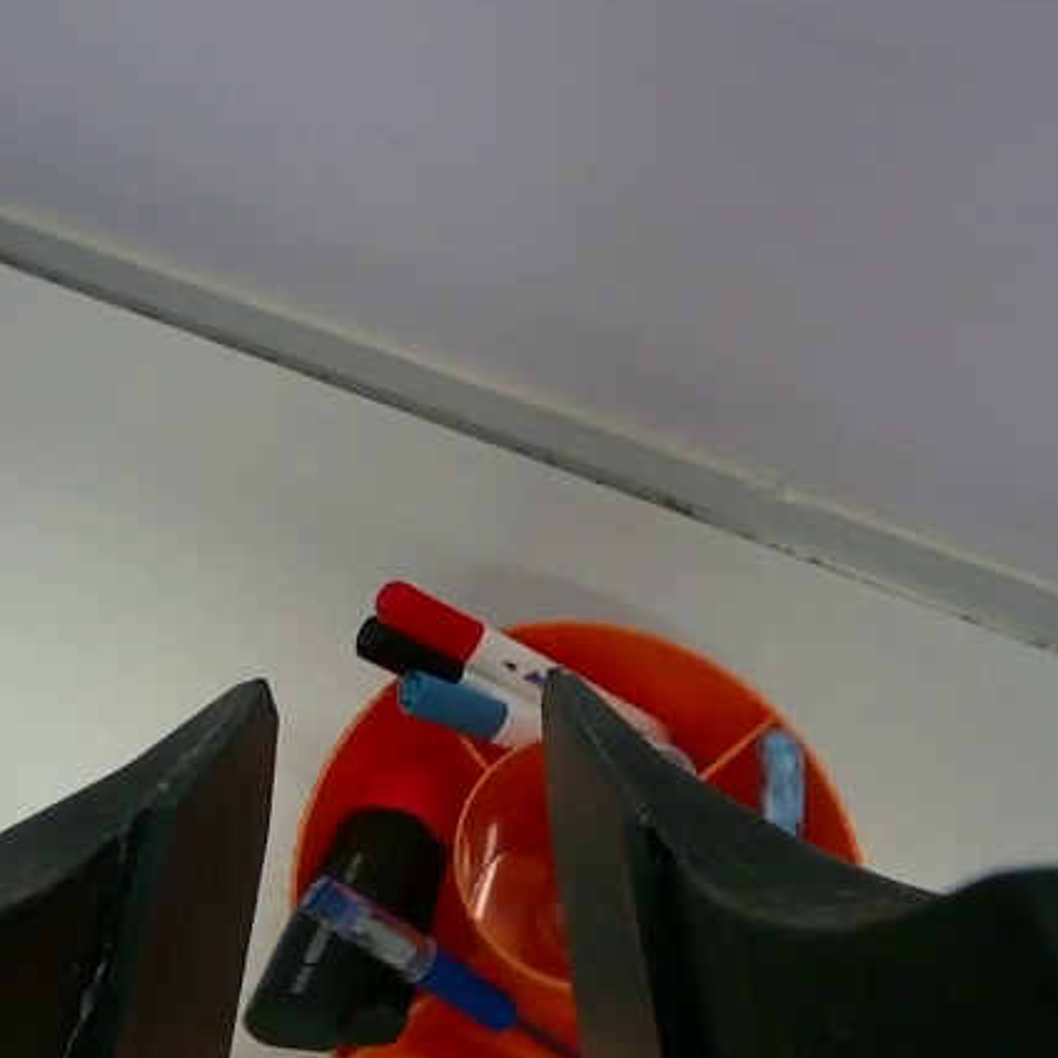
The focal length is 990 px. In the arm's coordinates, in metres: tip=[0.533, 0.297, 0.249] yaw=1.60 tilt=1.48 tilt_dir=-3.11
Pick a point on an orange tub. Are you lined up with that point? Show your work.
Orange tub: at (325, 827)
Where the gripper would land if it went straight down: (429, 916)
Gap right in the image ~ -0.028 m
Gap up in the image ~ 0.026 m
Image right, in the arm's axes = (cos(yaw), sin(yaw)) = (cos(1.60), sin(1.60)) = (-0.029, 1.000)
Image up, in the arm's axes = (-sin(yaw), cos(yaw)) = (-1.000, -0.029)
Move = gap right * image right + gap up * image up = -0.028 * (-0.029, 1.000) + 0.026 * (-1.000, -0.029) = (-0.025, -0.029) m
Goal = tip + move = (0.533, 0.297) + (-0.025, -0.029) = (0.508, 0.268) m
Distance to move = sqrt((-0.025)**2 + (-0.029)**2) = 0.038 m
Lined up (within 0.02 m)? 0.038 >= 0.02, so no
